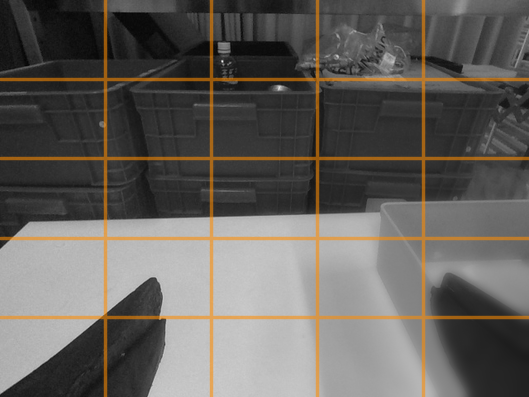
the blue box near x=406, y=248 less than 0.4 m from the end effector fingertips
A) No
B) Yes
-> B)
